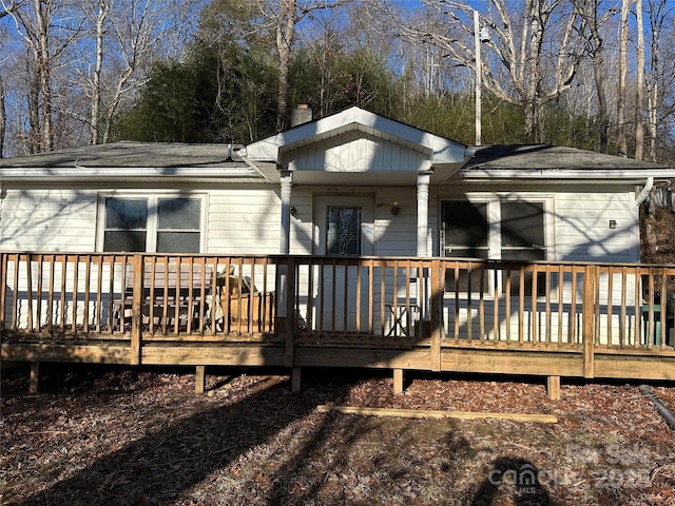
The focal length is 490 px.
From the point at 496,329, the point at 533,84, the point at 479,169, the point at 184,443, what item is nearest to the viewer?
the point at 184,443

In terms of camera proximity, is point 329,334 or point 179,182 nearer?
point 329,334

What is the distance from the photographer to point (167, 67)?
1770cm

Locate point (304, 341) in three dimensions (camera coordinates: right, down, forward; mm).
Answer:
(-366, 970, 5355)

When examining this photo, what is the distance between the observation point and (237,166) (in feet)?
23.1

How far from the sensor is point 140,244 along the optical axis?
24.6 feet

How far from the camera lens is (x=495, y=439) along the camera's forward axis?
4.23 meters

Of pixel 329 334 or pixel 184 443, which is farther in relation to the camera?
pixel 329 334

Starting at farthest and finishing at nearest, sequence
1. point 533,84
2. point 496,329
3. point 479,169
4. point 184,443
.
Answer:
point 533,84
point 479,169
point 496,329
point 184,443

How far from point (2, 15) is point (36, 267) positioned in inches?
550

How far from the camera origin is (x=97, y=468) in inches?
143

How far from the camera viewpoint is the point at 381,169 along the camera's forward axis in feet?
20.3

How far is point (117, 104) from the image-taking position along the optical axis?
20781mm

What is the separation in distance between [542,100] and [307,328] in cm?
1598

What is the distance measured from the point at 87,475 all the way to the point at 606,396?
5070 millimetres

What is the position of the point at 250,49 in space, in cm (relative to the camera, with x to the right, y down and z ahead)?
(-335, -785, 1870)

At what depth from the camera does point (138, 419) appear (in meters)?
4.59

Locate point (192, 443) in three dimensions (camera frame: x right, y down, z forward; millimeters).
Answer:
(-1215, 1595, 4074)

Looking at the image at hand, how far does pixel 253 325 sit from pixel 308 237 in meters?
1.76

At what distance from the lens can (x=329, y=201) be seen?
294 inches

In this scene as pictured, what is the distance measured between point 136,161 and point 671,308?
796 centimetres

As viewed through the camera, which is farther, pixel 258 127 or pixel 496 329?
pixel 258 127

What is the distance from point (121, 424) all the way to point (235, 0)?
63.3ft
